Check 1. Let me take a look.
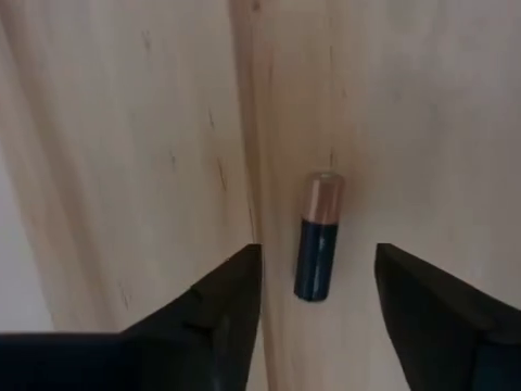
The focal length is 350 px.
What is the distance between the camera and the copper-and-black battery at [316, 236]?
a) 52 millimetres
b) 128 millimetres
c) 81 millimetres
b
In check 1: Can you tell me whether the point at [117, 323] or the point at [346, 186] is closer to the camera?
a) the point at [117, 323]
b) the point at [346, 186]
b
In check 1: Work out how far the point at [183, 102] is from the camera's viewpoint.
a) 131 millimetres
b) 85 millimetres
a
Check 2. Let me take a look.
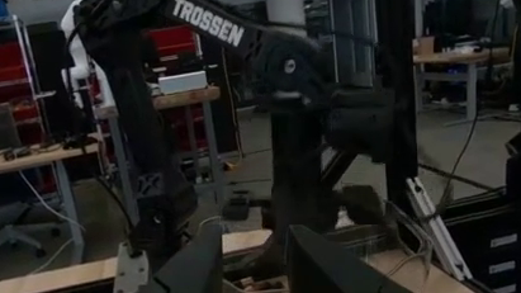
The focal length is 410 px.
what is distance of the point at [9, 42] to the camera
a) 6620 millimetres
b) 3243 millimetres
b
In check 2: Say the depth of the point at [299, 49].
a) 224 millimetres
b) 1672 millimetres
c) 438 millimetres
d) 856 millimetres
c
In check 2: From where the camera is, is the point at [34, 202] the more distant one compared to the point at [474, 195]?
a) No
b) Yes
b
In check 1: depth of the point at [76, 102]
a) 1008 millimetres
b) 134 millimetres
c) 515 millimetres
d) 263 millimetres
b
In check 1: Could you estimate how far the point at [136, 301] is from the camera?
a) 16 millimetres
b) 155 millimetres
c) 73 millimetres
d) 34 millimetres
b
